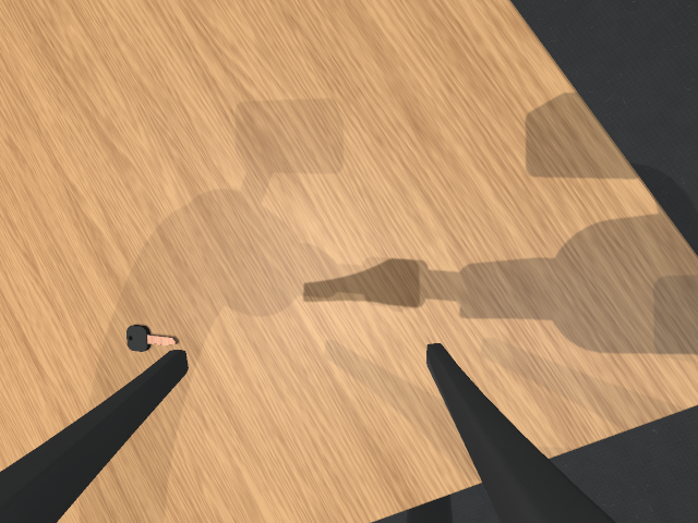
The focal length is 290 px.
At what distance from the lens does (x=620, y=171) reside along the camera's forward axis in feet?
0.499

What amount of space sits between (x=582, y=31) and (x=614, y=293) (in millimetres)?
1086

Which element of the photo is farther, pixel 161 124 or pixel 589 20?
pixel 589 20

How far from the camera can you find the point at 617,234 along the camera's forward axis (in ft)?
0.505

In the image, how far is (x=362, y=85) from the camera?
0.183 metres

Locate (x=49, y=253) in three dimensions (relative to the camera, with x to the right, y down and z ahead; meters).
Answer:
(-0.270, -0.007, 0.264)

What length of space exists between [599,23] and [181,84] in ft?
3.788

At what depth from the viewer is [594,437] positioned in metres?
0.162

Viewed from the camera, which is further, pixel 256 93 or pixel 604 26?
pixel 604 26

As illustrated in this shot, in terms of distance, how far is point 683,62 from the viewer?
77.9 centimetres

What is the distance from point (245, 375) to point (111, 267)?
0.487 ft

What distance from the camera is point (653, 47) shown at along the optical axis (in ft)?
2.601

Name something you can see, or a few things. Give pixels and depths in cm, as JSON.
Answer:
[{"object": "key", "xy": [144, 338], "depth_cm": 23.7}]

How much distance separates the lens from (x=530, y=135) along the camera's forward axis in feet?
0.529

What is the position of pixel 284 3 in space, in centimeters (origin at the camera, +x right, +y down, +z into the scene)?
(-4.3, -17.0, 19.3)

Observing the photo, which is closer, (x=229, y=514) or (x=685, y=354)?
(x=685, y=354)

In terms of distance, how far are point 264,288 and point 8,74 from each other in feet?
1.027

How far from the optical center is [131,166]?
0.234 metres
